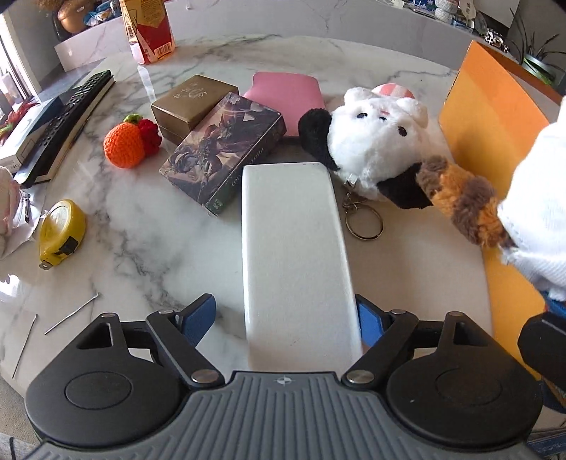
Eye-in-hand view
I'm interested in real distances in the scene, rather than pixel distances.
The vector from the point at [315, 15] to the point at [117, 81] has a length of 131 centimeters.
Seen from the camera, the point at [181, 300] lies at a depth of 16 centimeters.
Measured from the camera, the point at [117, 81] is 30 centimeters away.
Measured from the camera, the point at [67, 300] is 15 centimeters away.
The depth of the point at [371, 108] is 15 centimeters.
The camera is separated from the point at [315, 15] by 106 centimeters.
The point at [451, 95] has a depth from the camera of 21 centimeters.
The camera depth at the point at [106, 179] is 20 centimeters.
